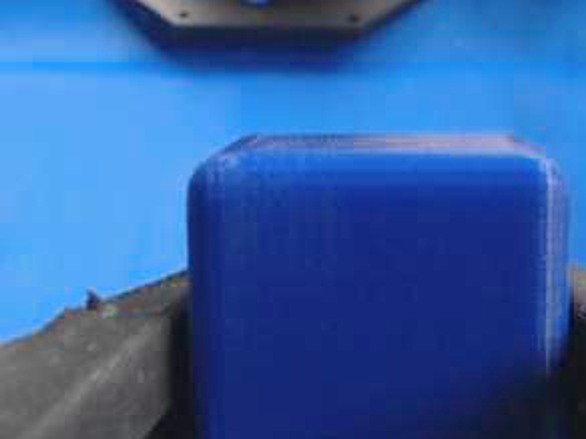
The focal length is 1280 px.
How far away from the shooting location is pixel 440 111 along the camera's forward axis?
579 millimetres

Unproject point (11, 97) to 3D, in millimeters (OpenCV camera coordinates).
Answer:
(-126, -55, 580)

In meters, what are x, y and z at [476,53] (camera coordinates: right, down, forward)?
(0.087, -0.079, 0.602)

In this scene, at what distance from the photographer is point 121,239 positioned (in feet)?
1.721

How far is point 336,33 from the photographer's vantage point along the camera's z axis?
0.586 metres

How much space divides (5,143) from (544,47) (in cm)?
25.3

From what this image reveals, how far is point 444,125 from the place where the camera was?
57.3 centimetres

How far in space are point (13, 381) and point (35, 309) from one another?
1.289 feet

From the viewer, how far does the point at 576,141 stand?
56.8 cm

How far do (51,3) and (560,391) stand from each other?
511mm

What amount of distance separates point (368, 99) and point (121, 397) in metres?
0.464

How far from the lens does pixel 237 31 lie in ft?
1.919

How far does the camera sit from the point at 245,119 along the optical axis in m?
0.572

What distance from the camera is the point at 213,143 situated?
0.562 m

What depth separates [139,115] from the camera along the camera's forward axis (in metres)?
0.573

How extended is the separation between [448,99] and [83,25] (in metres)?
0.174

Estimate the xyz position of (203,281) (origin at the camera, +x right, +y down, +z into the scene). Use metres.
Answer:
(-0.009, 0.007, 0.136)
